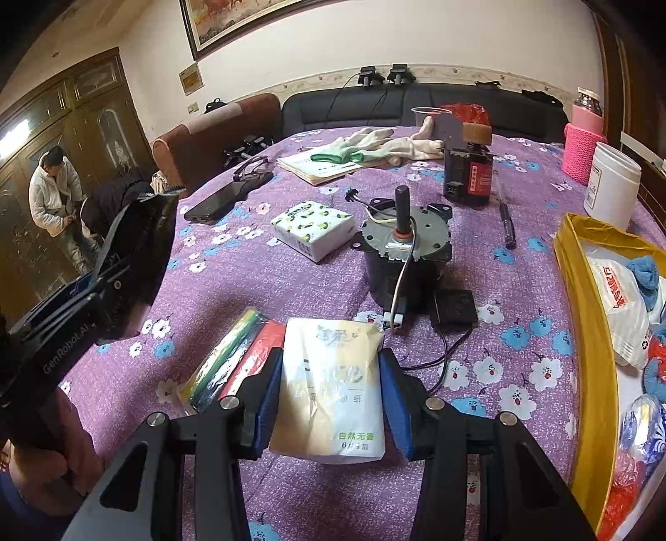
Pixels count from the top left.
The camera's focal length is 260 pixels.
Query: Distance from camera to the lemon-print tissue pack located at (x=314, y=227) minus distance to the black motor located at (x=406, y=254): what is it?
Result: About 8.2 cm.
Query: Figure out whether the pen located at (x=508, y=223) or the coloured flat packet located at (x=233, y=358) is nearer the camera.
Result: The coloured flat packet.
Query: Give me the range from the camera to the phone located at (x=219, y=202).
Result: About 35.4 cm.
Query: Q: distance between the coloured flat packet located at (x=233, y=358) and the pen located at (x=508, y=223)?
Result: About 27.4 cm.
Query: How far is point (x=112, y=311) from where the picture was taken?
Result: About 11.4 cm.
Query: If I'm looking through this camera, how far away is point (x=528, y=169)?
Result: About 30.1 cm.
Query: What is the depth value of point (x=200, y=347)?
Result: About 18.4 cm.
